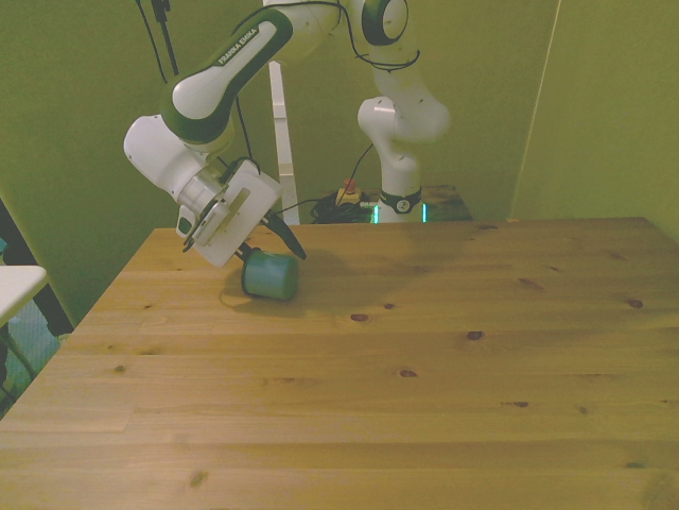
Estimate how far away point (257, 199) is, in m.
0.677
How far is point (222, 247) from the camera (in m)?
0.736
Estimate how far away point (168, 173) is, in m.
0.667
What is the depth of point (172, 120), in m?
0.596
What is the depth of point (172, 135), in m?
0.683
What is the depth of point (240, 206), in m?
0.691
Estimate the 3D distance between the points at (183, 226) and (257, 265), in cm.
14.2
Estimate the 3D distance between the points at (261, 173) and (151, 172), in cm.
17.6
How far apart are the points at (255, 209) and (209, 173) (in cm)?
9.5
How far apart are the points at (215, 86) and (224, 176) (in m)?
0.143
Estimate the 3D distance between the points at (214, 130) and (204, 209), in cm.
13.9
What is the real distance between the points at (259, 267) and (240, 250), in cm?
4.5
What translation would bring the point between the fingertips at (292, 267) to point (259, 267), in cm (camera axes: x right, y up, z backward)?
-5.9, 0.0, -0.3
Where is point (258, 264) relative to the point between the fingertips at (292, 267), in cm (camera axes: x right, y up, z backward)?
-6.1, 0.6, -0.1
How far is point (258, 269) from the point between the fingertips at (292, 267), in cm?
6.2
